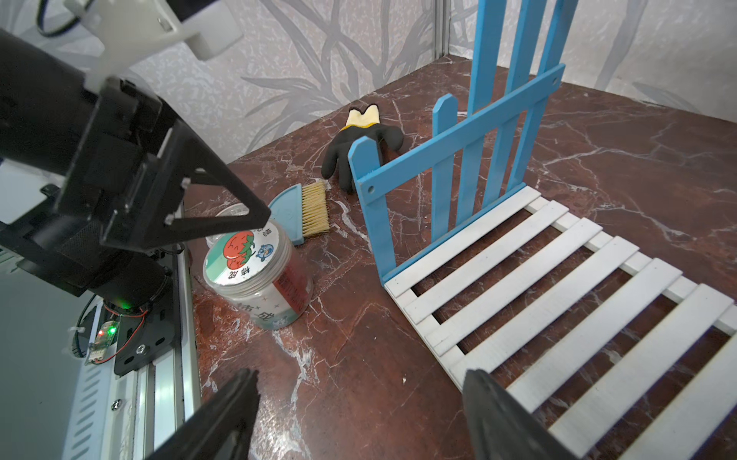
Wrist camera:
> how far from the tomato-printed tub located at (254, 270) are the gripper tips right now
About 0.168 meters straight-line.
